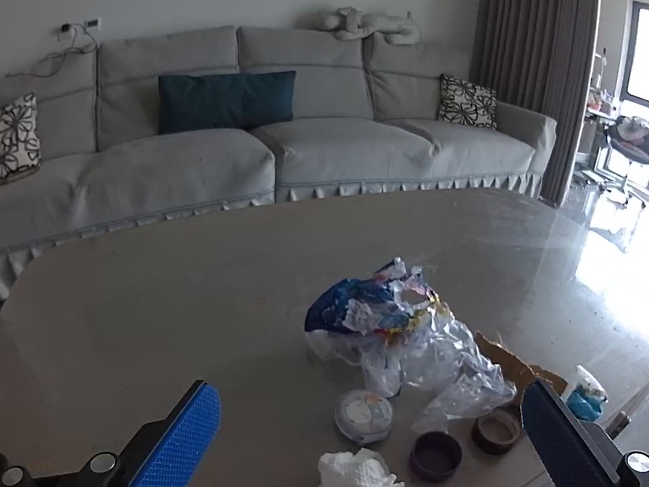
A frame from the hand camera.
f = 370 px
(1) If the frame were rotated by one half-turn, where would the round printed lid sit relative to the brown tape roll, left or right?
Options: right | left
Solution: right
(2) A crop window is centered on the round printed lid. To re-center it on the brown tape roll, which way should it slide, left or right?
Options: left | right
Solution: right
